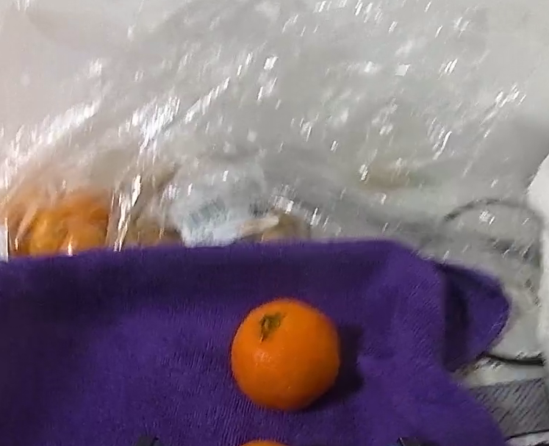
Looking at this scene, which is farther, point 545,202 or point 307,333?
point 545,202

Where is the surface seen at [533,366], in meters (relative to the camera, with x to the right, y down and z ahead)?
(0.116, 0.057, 0.169)

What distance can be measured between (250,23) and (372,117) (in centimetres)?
10.2

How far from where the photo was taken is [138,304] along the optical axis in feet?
0.728

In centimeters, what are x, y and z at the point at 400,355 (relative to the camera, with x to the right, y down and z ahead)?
(4.5, 4.6, 15.1)

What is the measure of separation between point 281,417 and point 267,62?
0.209m

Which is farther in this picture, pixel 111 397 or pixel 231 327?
pixel 231 327

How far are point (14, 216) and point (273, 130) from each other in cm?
19.1

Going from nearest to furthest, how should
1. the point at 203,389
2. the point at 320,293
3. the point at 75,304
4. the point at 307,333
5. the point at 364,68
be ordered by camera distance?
the point at 307,333 → the point at 203,389 → the point at 320,293 → the point at 75,304 → the point at 364,68

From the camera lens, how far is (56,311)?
0.229 meters

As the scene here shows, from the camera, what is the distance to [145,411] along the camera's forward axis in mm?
173

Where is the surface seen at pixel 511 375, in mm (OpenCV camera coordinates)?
(103, 61, 168)

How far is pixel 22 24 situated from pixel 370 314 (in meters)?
0.318

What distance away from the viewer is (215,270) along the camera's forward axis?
21.2 cm

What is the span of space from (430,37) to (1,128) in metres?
0.306

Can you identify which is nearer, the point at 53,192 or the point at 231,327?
the point at 231,327

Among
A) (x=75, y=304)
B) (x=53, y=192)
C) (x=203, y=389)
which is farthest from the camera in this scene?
(x=53, y=192)

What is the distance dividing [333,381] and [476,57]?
213 mm

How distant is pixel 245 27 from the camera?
284 mm

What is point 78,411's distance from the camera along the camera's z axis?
17.7 centimetres

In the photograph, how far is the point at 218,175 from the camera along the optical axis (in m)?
0.250

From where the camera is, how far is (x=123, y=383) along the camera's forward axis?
0.617ft

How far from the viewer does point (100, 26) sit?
11.42 inches
